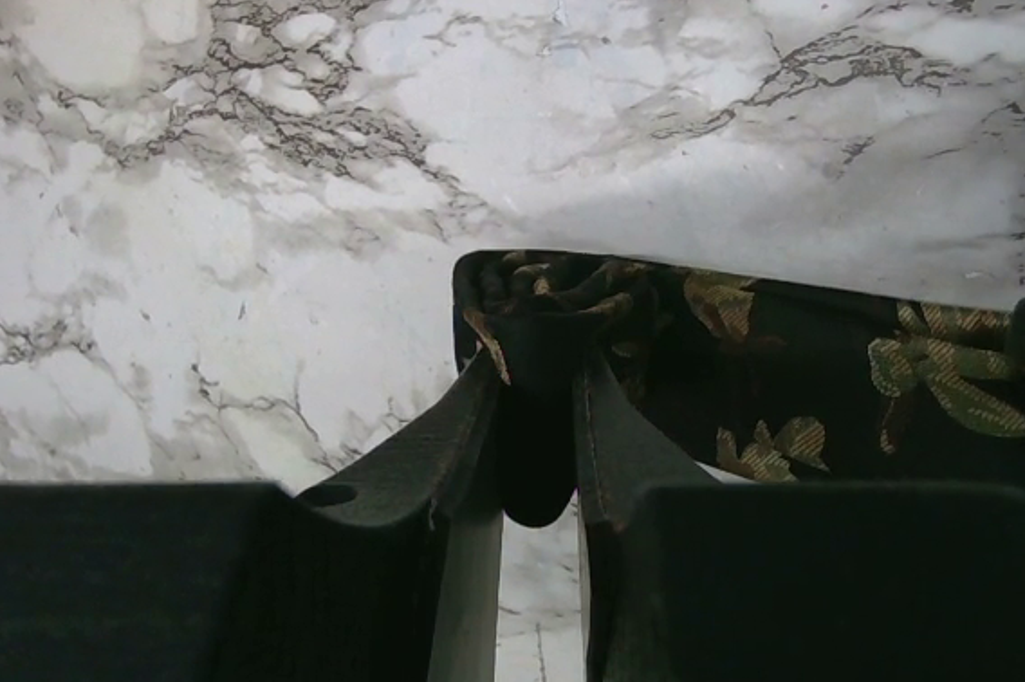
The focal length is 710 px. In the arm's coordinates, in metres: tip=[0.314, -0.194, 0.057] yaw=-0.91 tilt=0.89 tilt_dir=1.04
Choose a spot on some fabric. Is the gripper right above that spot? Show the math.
Fabric: at (780, 381)
Spot straight below the gripper: (618, 333)
Offset right in the picture: about 0.044 m
Offset up in the picture: about -0.007 m
Picture right, in the arm's axes = (cos(yaw), sin(yaw)) = (cos(-0.91), sin(-0.91)) = (0.614, -0.790)
Picture up, in the arm's axes = (-sin(yaw), cos(yaw)) = (0.790, 0.614)
Move = offset right * picture right + offset up * picture up = 0.044 * (0.614, -0.790) + (-0.007) * (0.790, 0.614) = (0.021, -0.039) m
Goal = tip + move = (0.314, -0.194) + (0.021, -0.039) = (0.335, -0.233) m
Distance to move = sqrt(0.021^2 + (-0.039)^2) = 0.044 m
Lined up (within 0.02 m)? 0.044 >= 0.02, so no
